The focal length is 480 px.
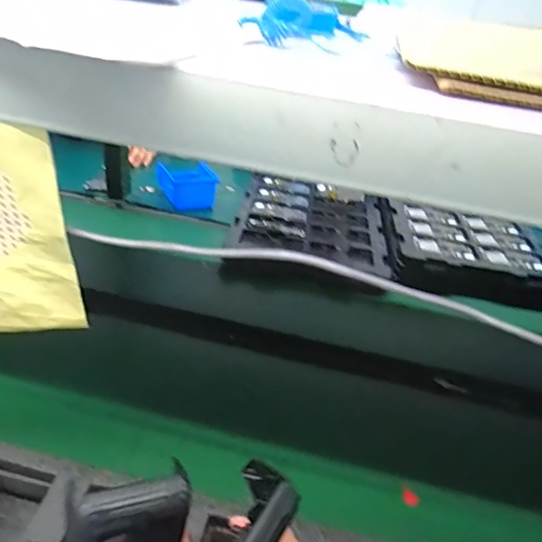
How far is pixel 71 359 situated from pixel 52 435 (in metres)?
0.186

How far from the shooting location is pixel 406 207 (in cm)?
112.0

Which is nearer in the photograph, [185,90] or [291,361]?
[185,90]

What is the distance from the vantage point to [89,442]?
62.6 cm

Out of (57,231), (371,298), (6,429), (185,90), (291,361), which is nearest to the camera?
(185,90)

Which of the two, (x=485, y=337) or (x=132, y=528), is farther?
(x=485, y=337)

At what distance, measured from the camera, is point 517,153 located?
0.814 ft

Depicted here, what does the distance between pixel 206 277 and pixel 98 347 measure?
238 mm

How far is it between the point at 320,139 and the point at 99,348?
2.166 feet

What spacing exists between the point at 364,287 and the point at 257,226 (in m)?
0.274

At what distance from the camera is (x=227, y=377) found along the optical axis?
32.61 inches

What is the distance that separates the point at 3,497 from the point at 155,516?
0.925 ft

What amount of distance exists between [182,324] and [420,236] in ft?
1.741

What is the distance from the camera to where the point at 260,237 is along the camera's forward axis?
98.2cm

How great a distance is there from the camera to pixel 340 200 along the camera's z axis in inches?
47.78

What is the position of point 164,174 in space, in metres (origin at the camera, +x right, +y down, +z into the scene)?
(-0.246, -0.223, 1.111)

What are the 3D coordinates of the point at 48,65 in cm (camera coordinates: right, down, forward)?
(-11.6, -10.7, 25.1)

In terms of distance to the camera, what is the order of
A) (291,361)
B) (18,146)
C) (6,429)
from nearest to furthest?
(18,146) < (6,429) < (291,361)

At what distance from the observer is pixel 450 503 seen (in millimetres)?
577

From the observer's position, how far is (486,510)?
1.875 feet

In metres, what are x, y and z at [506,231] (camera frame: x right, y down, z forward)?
(0.535, -0.089, 1.095)

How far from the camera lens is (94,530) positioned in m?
0.293
